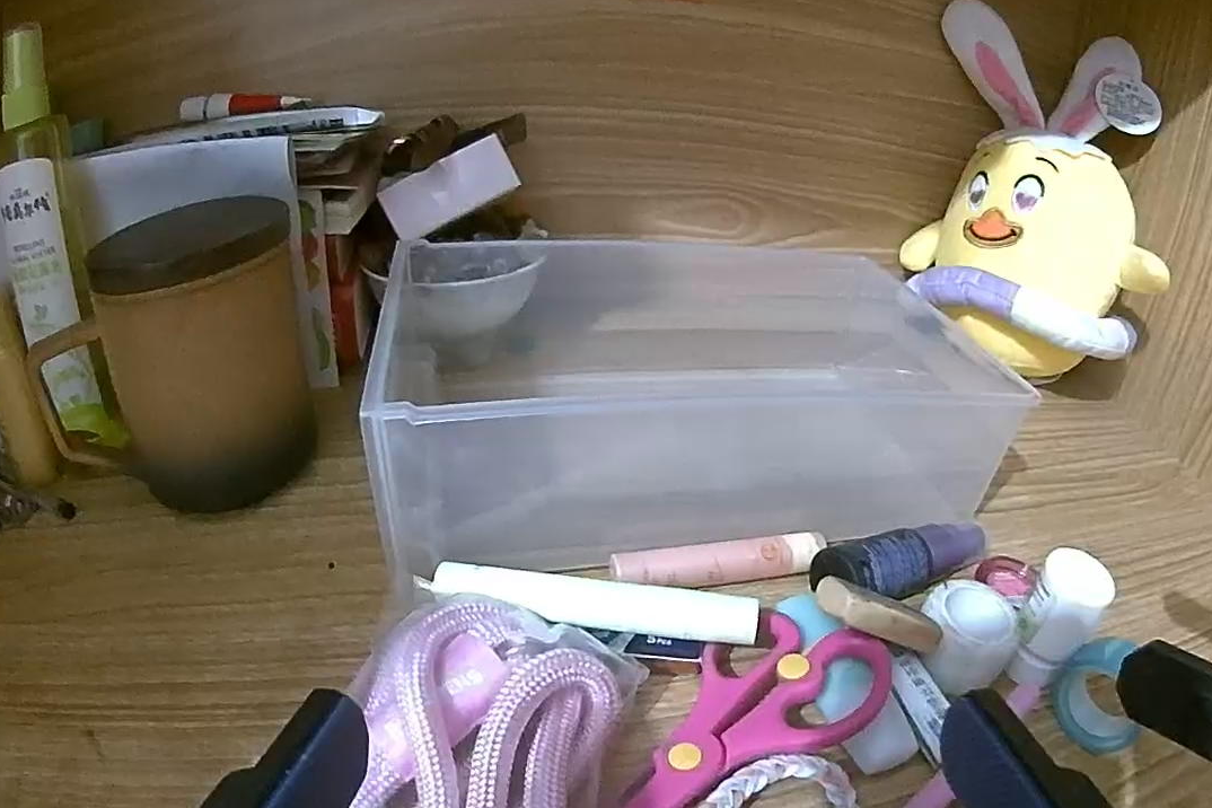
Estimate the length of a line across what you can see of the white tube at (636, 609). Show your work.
Actual span ≈ 10.8 cm
Edges: (426, 584), (757, 624)
Span in pixels = √((757 - 426)² + (624 - 584)²) = 333 px
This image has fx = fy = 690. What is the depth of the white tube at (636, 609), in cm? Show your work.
Depth = focal length · actual span / span in pixels = 690 · 10.8 / 333 = 22.4 cm
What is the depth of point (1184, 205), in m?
0.344
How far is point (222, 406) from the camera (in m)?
0.227
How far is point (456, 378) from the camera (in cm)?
35.1
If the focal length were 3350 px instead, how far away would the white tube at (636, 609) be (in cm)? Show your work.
Depth = focal length · actual span / span in pixels = 3350 · 10.8 / 333 = 108.6 cm
